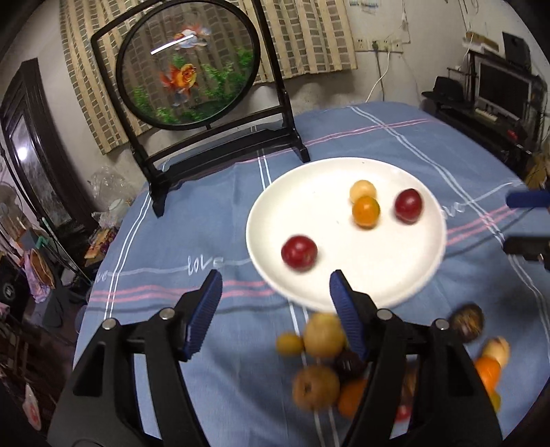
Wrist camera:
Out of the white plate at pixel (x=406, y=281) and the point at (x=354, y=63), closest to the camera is the white plate at pixel (x=406, y=281).
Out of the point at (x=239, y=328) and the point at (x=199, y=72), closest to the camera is the point at (x=239, y=328).
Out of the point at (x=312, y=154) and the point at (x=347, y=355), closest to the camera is the point at (x=347, y=355).
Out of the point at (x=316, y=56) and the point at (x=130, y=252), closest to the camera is the point at (x=130, y=252).
